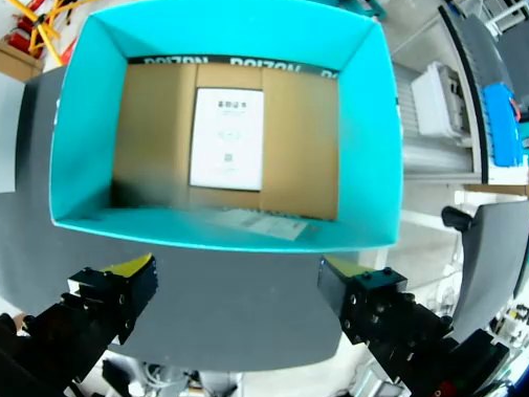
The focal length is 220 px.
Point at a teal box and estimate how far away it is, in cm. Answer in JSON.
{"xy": [120, 34], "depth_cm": 24.9}
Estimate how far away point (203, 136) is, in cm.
34.4
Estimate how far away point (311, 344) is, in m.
0.353
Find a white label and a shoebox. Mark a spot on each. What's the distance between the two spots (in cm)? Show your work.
White label: pixel (225, 156), depth ~ 34.5 cm
Shoebox: pixel (162, 159), depth ~ 34.3 cm
Difference across the image ~ 10.2 cm
Depth difference = 34.5 - 34.3 = 0.2 cm
Straight-line distance = sqrt(difference across the image**2 + depth difference**2) = sqrt(10.2**2 + 0.2**2) = 10.2 cm
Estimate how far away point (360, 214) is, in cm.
27.4
